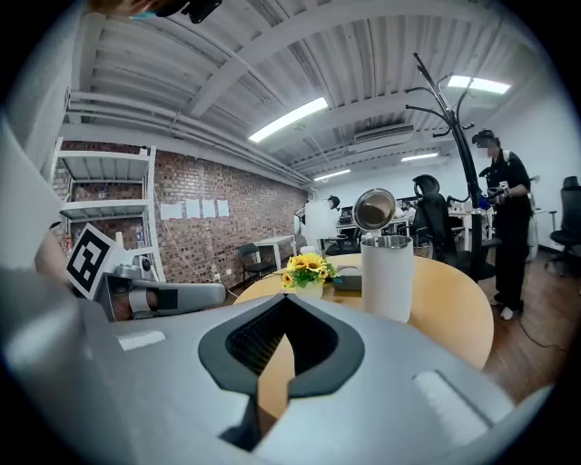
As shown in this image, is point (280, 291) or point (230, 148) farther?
point (230, 148)

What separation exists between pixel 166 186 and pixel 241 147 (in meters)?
1.440

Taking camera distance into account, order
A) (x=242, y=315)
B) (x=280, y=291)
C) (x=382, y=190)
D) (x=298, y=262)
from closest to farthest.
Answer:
1. (x=242, y=315)
2. (x=382, y=190)
3. (x=298, y=262)
4. (x=280, y=291)

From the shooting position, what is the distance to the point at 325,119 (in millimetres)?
2043

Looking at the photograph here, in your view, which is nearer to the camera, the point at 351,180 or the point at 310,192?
the point at 351,180

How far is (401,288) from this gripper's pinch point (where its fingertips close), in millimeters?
306

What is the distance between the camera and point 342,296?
46.0 cm

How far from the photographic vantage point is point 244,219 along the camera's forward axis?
2711 mm

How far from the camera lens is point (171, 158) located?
1498mm

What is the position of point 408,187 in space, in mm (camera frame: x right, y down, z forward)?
(3684, -1263, 3404)

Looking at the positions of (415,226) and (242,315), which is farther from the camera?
(415,226)

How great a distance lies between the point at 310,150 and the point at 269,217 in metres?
2.152

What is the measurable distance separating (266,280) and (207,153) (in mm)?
2416

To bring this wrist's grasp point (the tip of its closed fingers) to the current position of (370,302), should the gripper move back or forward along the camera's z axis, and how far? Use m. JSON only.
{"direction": "forward", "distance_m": 0.184}

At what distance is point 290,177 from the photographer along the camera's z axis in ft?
14.088

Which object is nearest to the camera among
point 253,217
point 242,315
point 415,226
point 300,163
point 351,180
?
point 242,315

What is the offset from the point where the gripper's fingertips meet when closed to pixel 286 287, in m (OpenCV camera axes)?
(-0.006, 0.165, 0.379)

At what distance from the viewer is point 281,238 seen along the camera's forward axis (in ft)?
9.719

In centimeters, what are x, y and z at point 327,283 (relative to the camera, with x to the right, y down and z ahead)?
(16.7, 24.9, 58.4)

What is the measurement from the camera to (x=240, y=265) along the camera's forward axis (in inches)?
96.81

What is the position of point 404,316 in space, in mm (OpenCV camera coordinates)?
(283, 218, 248)

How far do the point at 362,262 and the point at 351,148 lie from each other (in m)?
3.466

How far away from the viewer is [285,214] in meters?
4.103

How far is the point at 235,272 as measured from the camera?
2.347 meters

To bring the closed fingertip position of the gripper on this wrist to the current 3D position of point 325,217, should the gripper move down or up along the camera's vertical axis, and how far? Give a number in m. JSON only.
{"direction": "up", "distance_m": 0.101}

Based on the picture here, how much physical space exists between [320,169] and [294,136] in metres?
2.393

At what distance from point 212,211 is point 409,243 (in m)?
2.432
